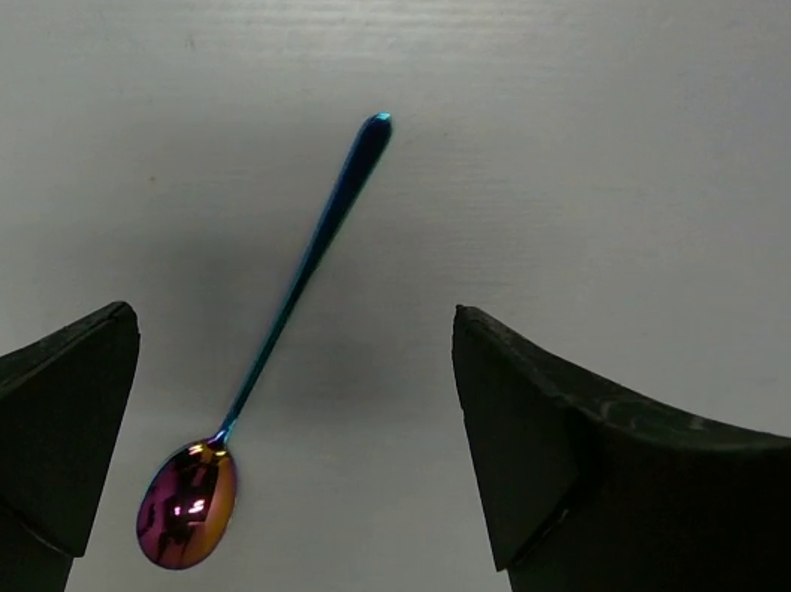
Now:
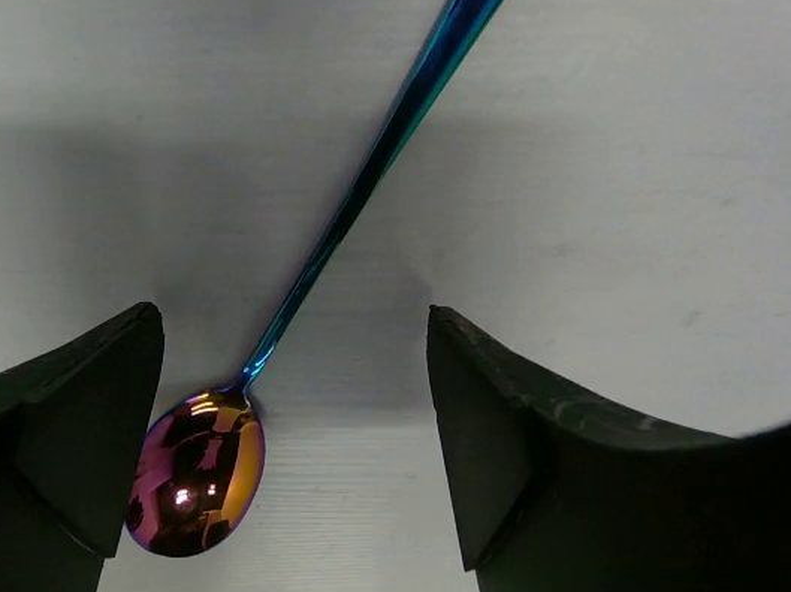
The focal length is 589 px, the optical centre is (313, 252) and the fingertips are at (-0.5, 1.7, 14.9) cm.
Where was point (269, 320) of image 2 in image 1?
[239, 384]
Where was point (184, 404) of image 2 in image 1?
[181, 451]
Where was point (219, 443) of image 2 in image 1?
[204, 471]
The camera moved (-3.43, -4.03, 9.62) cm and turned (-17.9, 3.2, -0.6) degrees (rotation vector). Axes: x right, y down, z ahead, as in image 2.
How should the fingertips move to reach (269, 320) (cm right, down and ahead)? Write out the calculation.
Same point in image 1: (239, 384)
Lens distortion: small
Without the rotation = (239, 384) rotated by (17.9, -3.2, 0.6) degrees = (206, 197)
Disparity in y = 197 - 320 = -123 px
Pixels from centre = 197 - 252 = -55 px
Depth = (focal length * move down - pixels from centre * move ahead) / disparity = (589 * (-4.03) - (-55) * 9.62) / (-123) = (-2373.67 - (-529.1)) / (-123) = -1844.57 / (-123) = 15.0 cm
Right of the camera = (x - centre x) * depth / focal length = (269 - 313) * 15.0 / 589 = -1.1 cm
Down from the camera = (y - centre y) * depth / focal length = (320 - 252) * 15.0 / 589 = 1.7 cm
Offset = (right, down, depth) - fingertips = (-1.1, 1.7, 15.0) - (-0.5, 1.7, 14.9) = (-0.6, 0.0, 0.1) cm
Between the fingers? yes
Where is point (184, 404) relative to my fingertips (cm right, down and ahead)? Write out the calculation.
Same point in image 1: (181, 451)
Lens distortion: small
Without the rotation = (181, 451) rotated by (17.9, -3.2, 0.6) degrees = (153, 260)
Disparity in y = 260 - 404 = -144 px
Pixels from centre = 260 - 252 = 8 px
Depth = (focal length * move down - pixels from centre * move ahead) / disparity = (589 * (-4.03) - 8 * 9.62) / (-144) = (-2373.67 - 76.96) / (-144) = -2450.63 / (-144) = 17.0 cm
Right of the camera = (x - centre x) * depth / focal length = (184 - 313) * 17.0 / 589 = -3.7 cm
Down from the camera = (y - centre y) * depth / focal length = (404 - 252) * 17.0 / 589 = 4.4 cm
Offset = (right, down, depth) - fingertips = (-3.7, 4.4, 17.0) - (-0.5, 1.7, 14.9) = (-3.2, 2.7, 2.1) cm
Between the fingers? no
